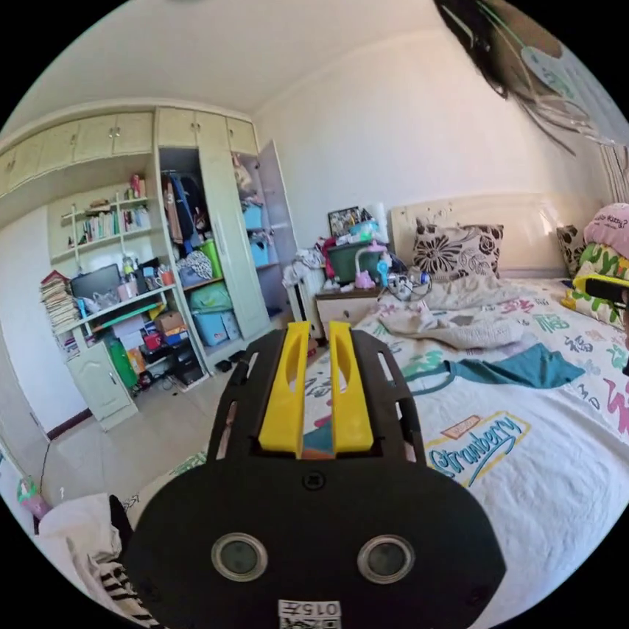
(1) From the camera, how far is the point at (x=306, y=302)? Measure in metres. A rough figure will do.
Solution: 1.59 metres
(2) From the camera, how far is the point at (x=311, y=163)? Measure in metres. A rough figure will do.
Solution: 1.65 metres
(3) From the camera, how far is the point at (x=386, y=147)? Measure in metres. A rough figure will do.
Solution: 1.24 metres
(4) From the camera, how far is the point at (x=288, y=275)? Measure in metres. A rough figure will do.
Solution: 1.60 metres
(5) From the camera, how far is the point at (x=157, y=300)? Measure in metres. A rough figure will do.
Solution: 1.43 metres
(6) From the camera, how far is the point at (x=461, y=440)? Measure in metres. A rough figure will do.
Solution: 0.24 metres
